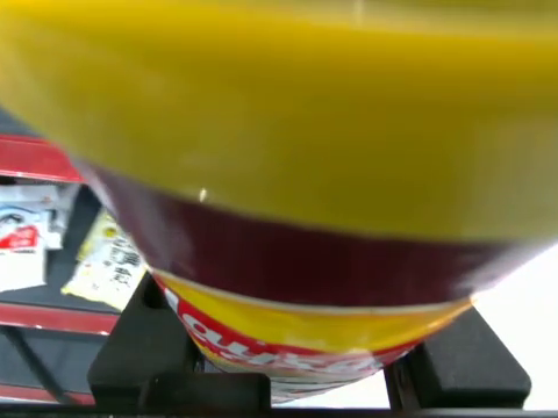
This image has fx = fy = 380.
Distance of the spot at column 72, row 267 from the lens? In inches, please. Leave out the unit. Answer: 27.7
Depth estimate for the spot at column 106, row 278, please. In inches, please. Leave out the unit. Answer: 26.8
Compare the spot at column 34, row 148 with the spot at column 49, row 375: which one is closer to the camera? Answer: spot at column 34, row 148
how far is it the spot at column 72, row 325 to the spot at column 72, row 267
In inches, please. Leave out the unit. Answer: 4.3
